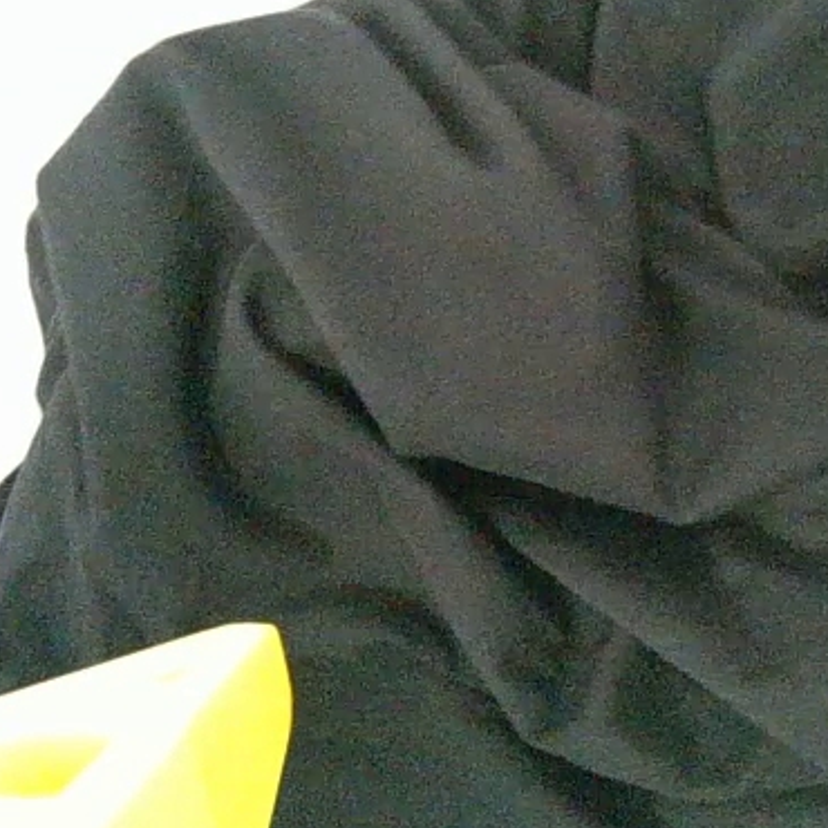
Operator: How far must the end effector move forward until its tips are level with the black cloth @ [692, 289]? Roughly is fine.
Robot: 130 mm.
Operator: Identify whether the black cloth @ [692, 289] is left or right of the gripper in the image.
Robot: Right.
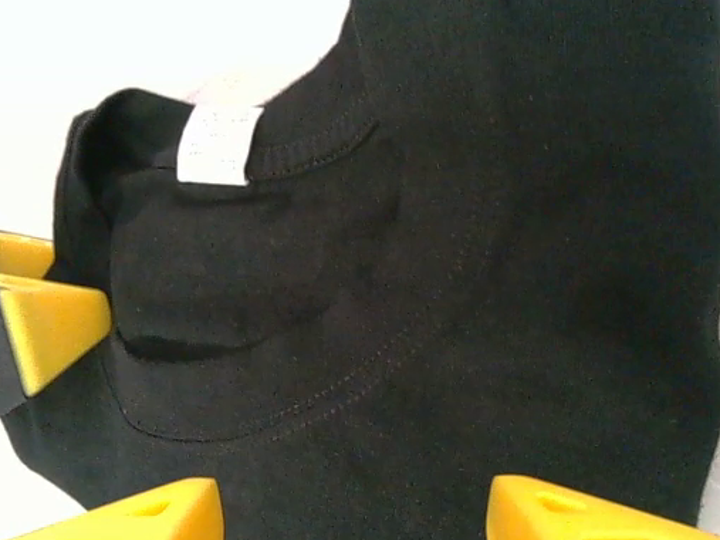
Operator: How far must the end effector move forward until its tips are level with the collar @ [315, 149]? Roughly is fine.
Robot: 98 mm.
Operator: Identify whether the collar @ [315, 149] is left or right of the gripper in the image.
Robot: Left.
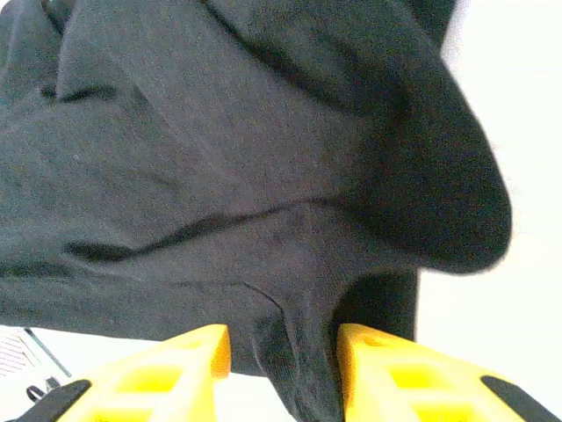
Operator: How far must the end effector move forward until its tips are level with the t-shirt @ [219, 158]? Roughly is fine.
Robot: 42 mm.
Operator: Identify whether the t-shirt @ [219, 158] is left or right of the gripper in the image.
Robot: Left.
